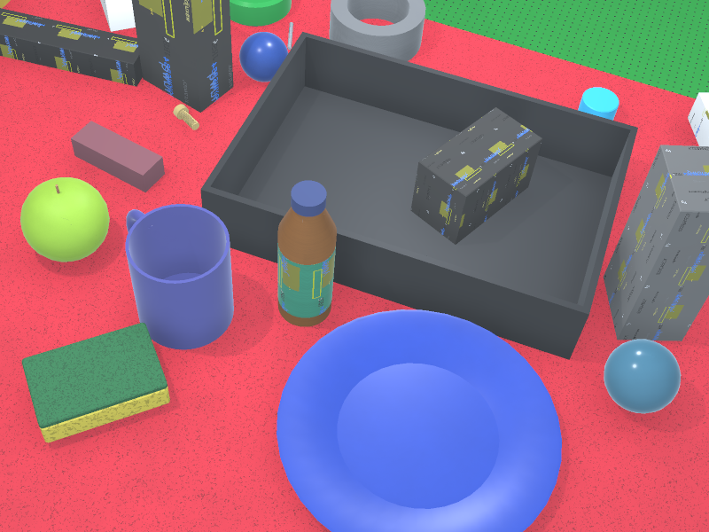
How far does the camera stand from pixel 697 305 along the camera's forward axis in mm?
892

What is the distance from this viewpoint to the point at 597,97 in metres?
1.11

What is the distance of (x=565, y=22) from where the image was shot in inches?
89.34

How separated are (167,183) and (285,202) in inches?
5.09

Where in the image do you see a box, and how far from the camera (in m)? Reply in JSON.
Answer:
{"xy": [664, 250], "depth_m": 0.827}

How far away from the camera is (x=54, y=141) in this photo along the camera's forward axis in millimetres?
1053

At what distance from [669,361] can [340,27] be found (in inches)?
21.74

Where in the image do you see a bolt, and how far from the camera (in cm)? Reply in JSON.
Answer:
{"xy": [185, 116], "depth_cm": 107.3}

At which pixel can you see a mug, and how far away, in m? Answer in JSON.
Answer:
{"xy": [181, 256], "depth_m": 0.927}

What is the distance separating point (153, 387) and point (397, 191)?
350 millimetres

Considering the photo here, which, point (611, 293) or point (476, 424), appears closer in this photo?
point (476, 424)

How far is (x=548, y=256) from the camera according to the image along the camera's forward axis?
0.99 metres

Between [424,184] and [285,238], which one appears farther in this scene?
[424,184]

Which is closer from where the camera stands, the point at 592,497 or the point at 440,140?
the point at 592,497

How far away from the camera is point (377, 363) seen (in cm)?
89.5

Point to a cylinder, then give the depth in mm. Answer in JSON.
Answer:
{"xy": [599, 103], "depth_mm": 1104}

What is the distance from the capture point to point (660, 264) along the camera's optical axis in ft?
2.76

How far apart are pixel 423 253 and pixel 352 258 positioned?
0.10 meters

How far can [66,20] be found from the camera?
1.18 meters

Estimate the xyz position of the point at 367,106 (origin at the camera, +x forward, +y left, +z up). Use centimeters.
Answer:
(111.4, -1.5, 18.4)

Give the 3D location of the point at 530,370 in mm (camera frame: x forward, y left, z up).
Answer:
(889, -162, -96)
